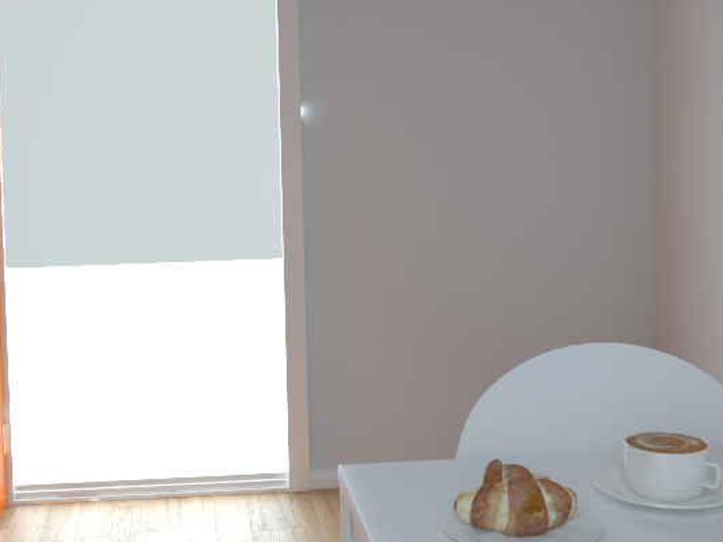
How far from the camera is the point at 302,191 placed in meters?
3.72

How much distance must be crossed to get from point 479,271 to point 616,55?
0.80 meters

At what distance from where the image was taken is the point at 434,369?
3893 mm

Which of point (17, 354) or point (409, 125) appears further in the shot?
point (17, 354)

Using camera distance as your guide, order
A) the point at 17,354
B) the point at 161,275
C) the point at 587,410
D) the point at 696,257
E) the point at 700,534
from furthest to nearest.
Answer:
the point at 161,275
the point at 17,354
the point at 696,257
the point at 587,410
the point at 700,534

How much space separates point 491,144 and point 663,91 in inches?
21.5

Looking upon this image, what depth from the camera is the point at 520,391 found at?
1808 millimetres

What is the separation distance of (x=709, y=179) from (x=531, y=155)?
57 cm

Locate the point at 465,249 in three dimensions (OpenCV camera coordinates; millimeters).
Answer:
(325, -71, 3853)

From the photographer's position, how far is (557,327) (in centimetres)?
393

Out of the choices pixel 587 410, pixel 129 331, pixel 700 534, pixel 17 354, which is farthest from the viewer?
pixel 129 331

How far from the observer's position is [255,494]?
3.82 meters

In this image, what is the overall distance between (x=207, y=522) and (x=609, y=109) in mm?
1763

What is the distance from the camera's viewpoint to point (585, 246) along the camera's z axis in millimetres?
3910

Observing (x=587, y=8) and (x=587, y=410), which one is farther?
(x=587, y=8)

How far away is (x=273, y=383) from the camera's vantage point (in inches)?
387

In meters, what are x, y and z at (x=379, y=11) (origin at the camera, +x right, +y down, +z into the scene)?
(0.06, -0.80, 3.71)

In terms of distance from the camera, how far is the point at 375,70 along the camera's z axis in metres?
3.73

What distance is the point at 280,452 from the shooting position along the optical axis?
800 centimetres

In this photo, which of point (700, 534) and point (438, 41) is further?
point (438, 41)

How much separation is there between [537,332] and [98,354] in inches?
302

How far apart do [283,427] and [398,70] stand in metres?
5.17

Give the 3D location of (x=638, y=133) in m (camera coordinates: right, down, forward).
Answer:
(0.87, -0.43, 3.88)
